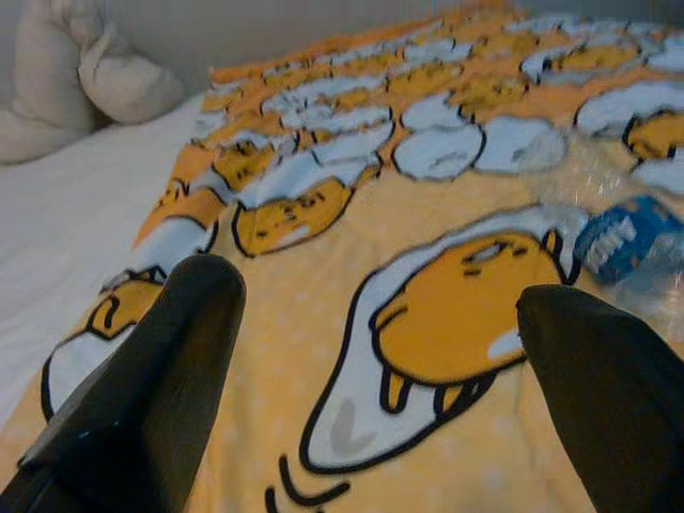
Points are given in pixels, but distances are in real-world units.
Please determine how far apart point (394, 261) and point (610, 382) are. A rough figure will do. Approximately 28 cm.
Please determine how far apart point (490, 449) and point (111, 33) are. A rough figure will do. Approximately 117 cm.
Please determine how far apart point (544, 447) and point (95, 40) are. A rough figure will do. Approximately 117 cm.
